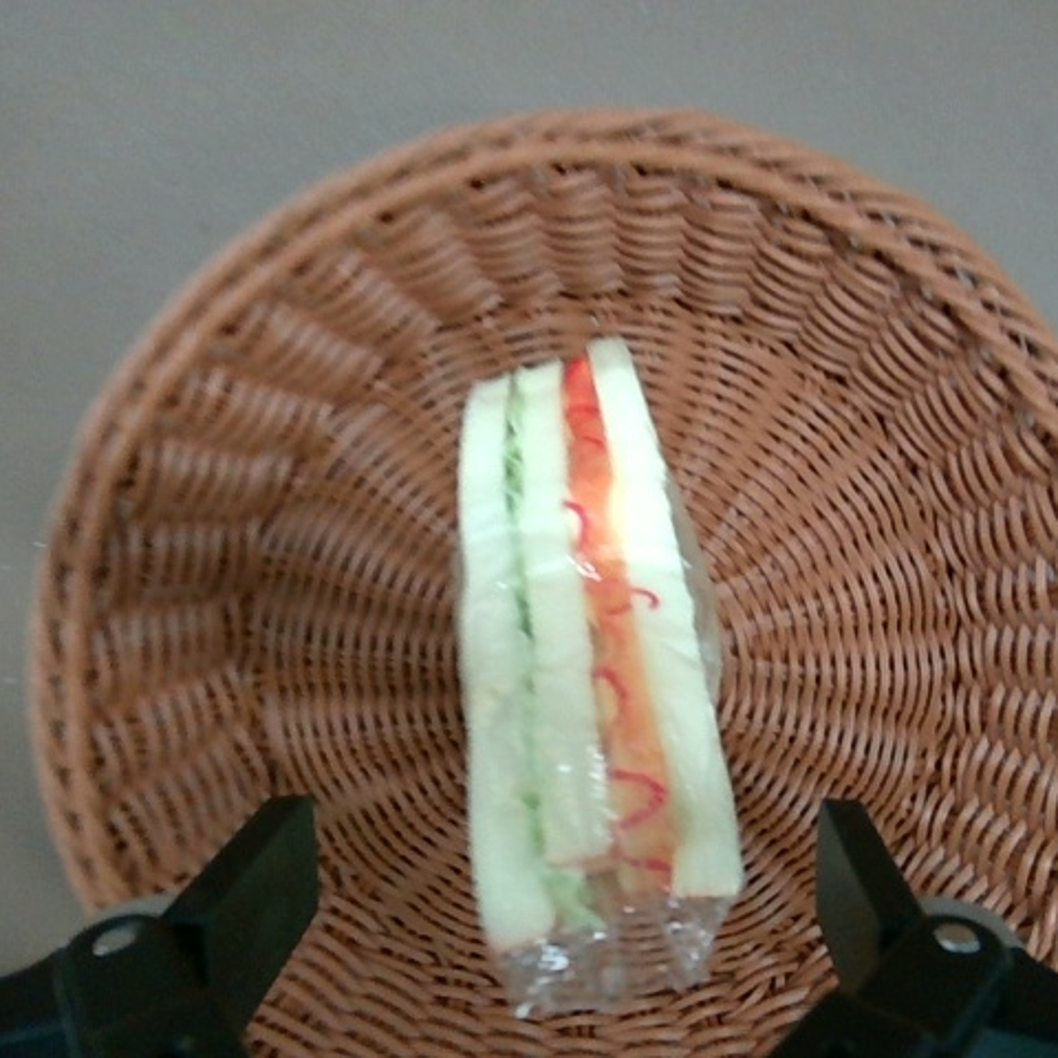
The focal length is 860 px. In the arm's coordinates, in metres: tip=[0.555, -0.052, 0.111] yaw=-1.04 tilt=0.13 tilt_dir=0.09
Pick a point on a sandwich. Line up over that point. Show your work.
Sandwich: pixel (580, 675)
Where the gripper would land: (573, 814)
Error right in the picture ~ 0.002 m
Error up in the picture ~ 0.027 m
Picture right, in the arm's axes = (cos(yaw), sin(yaw)) = (cos(-1.04), sin(-1.04)) = (0.506, -0.862)
Picture up, in the arm's axes = (-sin(yaw), cos(yaw)) = (0.862, 0.506)
Move = error right * picture right + error up * picture up = 0.002 * (0.506, -0.862) + 0.027 * (0.862, 0.506) = (0.024, 0.012) m
New position = tip + move = (0.555, -0.052) + (0.024, 0.012) = (0.579, -0.040) m
Distance to move = sqrt(0.024**2 + 0.012**2) = 0.027 m
Lined up before the move (within 0.02 m)? 0.027 >= 0.02, so no
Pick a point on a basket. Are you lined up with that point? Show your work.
Basket: pixel (940, 552)
Where the gripper would land: (573, 814)
Error right in the picture ~ 0.112 m
Error up in the picture ~ 0.043 m
Picture right, in the arm's axes = (cos(yaw), sin(yaw)) = (cos(-1.04), sin(-1.04)) = (0.506, -0.862)
Picture up, in the arm's axes = (-sin(yaw), cos(yaw)) = (0.862, 0.506)
Move = error right * picture right + error up * picture up = 0.112 * (0.506, -0.862) + 0.043 * (0.862, 0.506) = (0.094, -0.075) m
New position = tip + move = (0.555, -0.052) + (0.094, -0.075) = (0.649, -0.127) m
Distance to move = sqrt(0.094**2 + (-0.075)**2) = 0.120 m
Lined up (within 0.02 m)? 0.120 >= 0.02, so no
